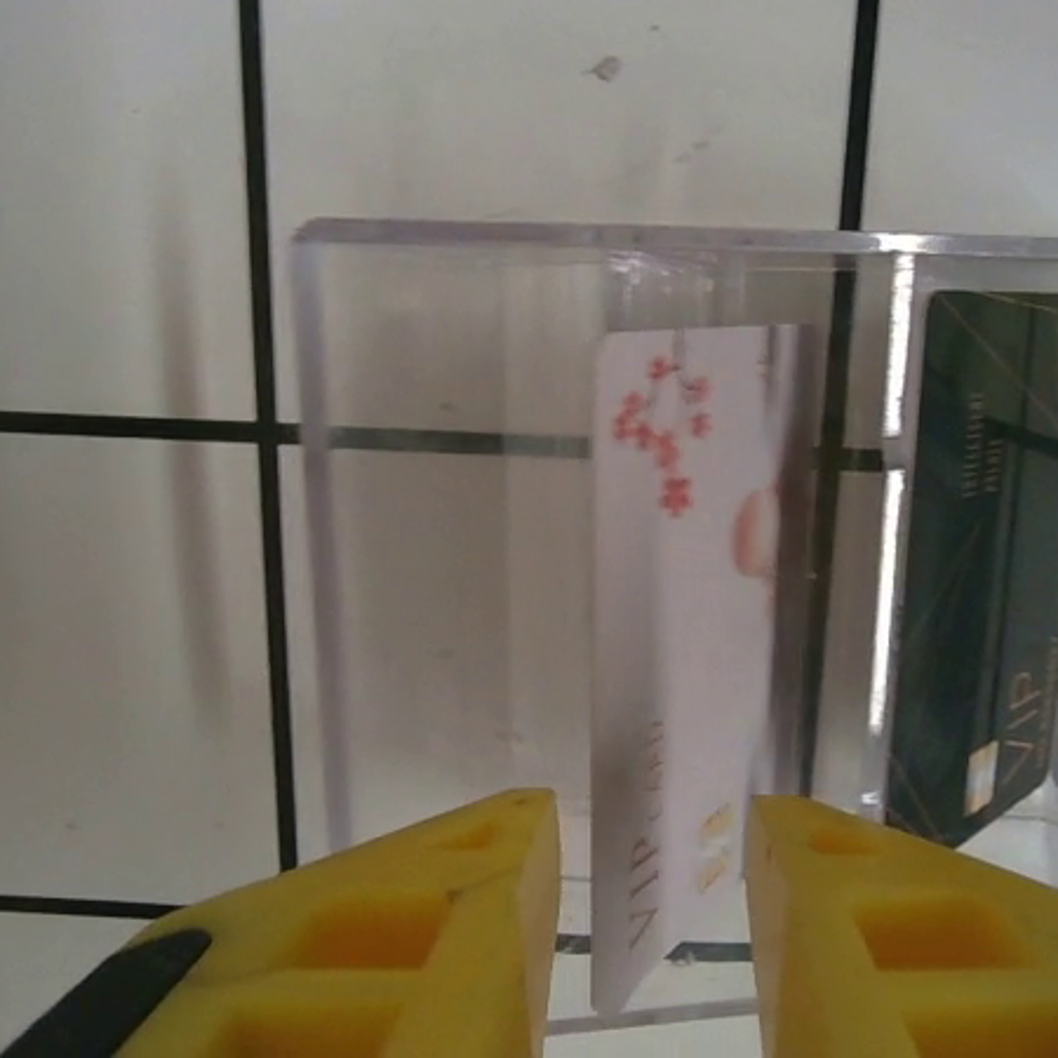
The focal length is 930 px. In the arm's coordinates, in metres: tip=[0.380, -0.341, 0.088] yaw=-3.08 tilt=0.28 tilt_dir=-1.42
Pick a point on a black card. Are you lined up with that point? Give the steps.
Black card: pixel (995, 567)
Where the gripper would land: (657, 726)
Gap right in the image ≈ 0.048 m
Gap up in the image ≈ 0.017 m
Image right, in the arm's axes = (cos(yaw), sin(yaw)) = (cos(-3.08), sin(-3.08)) = (-0.998, -0.062)
Image up, in the arm's axes = (-sin(yaw), cos(yaw)) = (0.062, -0.998)
Move = gap right × image right + gap up × image up = 0.048 × (-0.998, -0.062) + 0.017 × (0.062, -0.998) = (-0.047, -0.020) m
Goal = tip + move = (0.380, -0.341) + (-0.047, -0.020) = (0.333, -0.361) m
Distance to move = √((-0.047)² + (-0.020)²) = 0.051 m
Lined up (within 0.02 m)? 0.051 ≥ 0.02, so no
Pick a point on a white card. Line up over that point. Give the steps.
White card: pixel (692, 638)
Where the gripper would land: (657, 726)
Gap right in the image ≈ 0.004 m
Gap up in the image ≈ 0.011 m
Image right, in the arm's axes = (cos(yaw), sin(yaw)) = (cos(-3.08), sin(-3.08)) = (-0.998, -0.062)
Image up, in the arm's axes = (-sin(yaw), cos(yaw)) = (0.062, -0.998)
Move = gap right × image right + gap up × image up = 0.004 × (-0.998, -0.062) + 0.011 × (0.062, -0.998) = (-0.003, -0.011) m
Goal = tip + move = (0.380, -0.341) + (-0.003, -0.011) = (0.377, -0.352) m
Distance to move = √((-0.003)² + (-0.011)²) = 0.011 m
Already lined up (within 0.02 m)? 0.011 < 0.02, so yes
